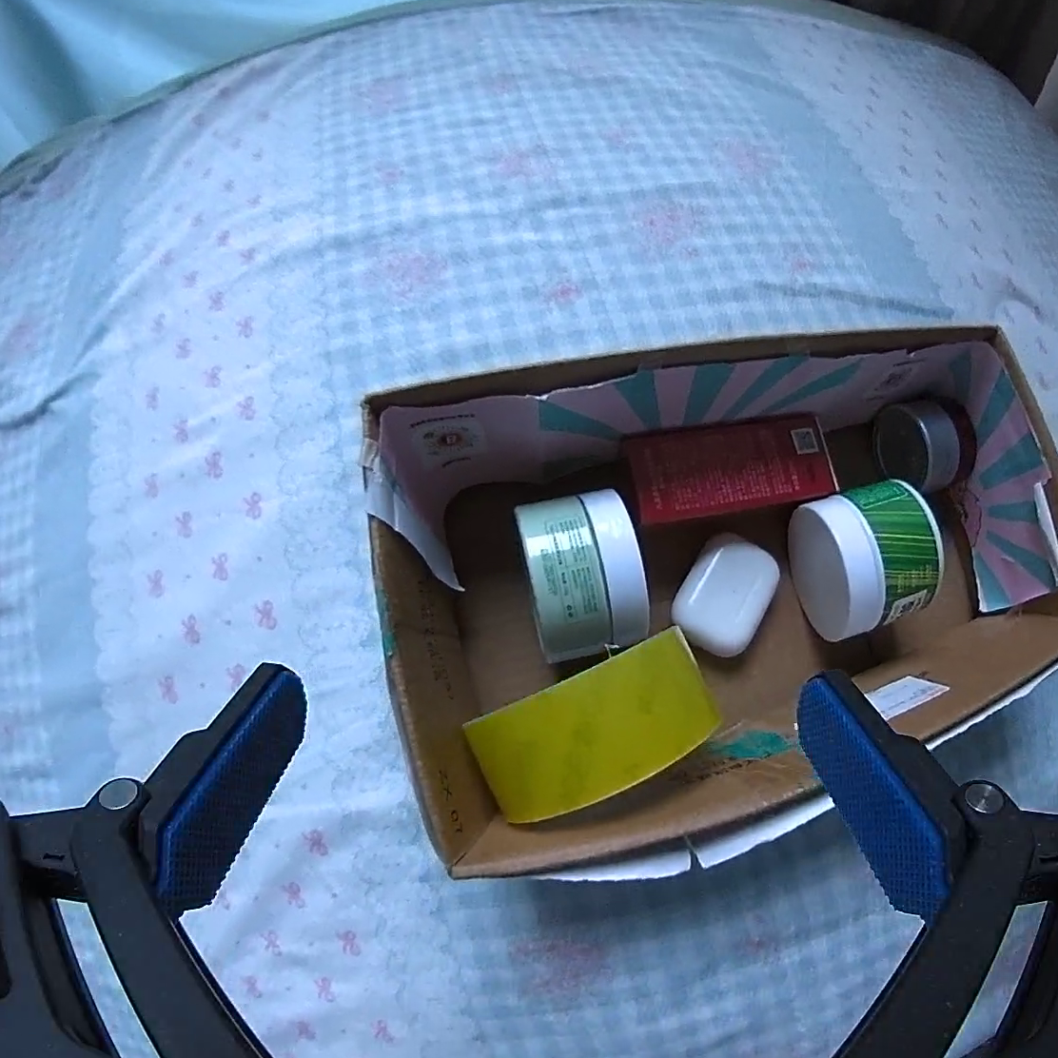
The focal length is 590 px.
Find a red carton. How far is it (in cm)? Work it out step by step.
Location: (729, 481)
Opposite edges: (724, 424), (738, 514)
Apparent size = √((738 − 724)² + (514 − 424)²) = 91 px
True size ≈ 4.2 cm
Depth = focal length × true size / apparent size = 590 × 4.2 / 91 = 27.2 cm
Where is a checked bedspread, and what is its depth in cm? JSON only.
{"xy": [174, 401], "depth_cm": 29.8}
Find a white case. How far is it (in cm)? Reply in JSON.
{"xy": [725, 593], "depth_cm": 26.3}
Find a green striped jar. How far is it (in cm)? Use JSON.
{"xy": [866, 556], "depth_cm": 22.2}
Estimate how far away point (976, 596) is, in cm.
27.7
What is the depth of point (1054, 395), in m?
0.326
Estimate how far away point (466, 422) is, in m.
0.223
